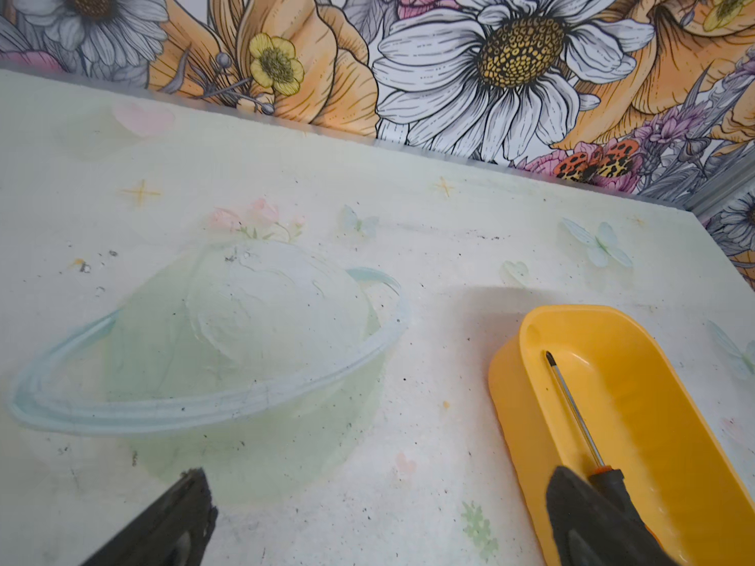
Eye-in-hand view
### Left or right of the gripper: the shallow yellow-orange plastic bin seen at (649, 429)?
Right.

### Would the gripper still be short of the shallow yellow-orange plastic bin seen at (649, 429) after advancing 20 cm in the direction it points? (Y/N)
N.

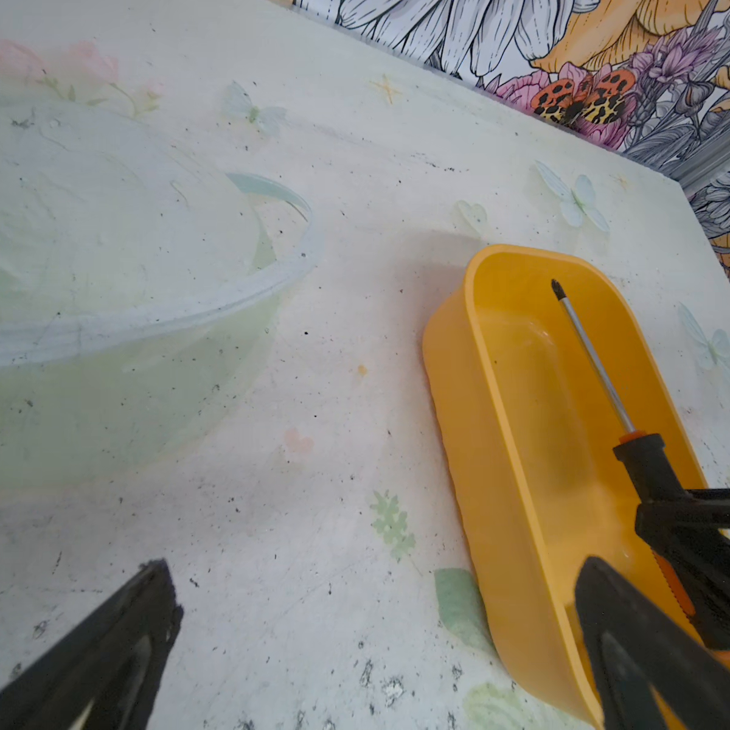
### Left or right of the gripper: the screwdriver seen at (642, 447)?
Right.

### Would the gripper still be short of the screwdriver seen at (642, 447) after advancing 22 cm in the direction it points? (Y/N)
N.

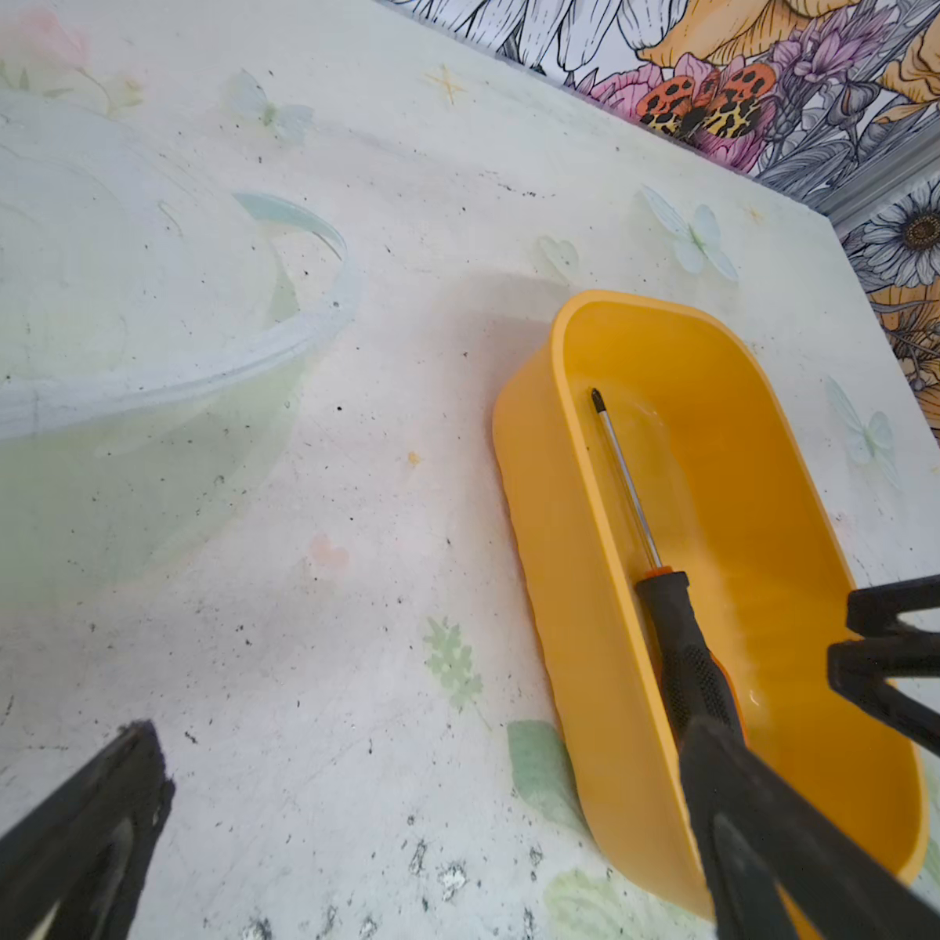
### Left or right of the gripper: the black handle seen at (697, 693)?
Right.

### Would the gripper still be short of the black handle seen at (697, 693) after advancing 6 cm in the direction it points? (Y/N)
Y.

